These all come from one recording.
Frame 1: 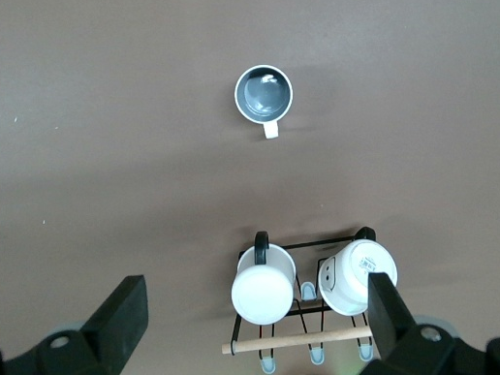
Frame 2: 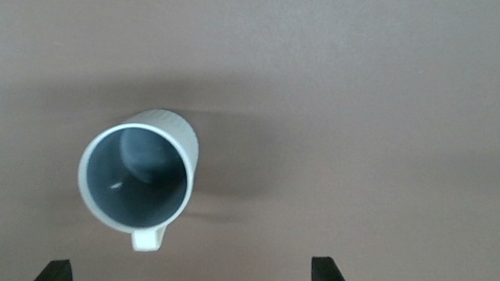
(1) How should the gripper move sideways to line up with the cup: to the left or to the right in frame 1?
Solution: right
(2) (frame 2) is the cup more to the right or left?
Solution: left
